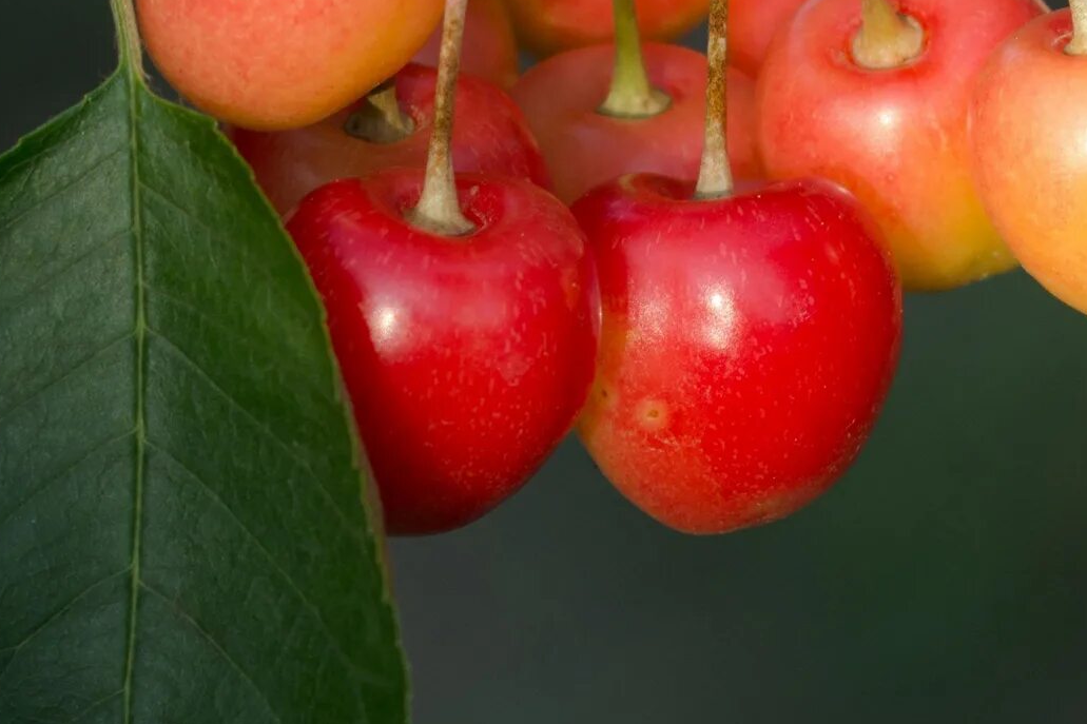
**Question:** Depth estimate for the red cherry at (452, 335), please. Give it in inches. Roughly is fine.
**Answer:** 7 in.

**Question:** Depth estimate for the spot at pixel (172, 315), please. Give it in inches. Roughly is fine.
**Answer:** 7 in.

**Question:** Depth estimate for the spot at pixel (76, 496), please. Give it in inches. Roughly is fine.
**Answer:** 6 in.

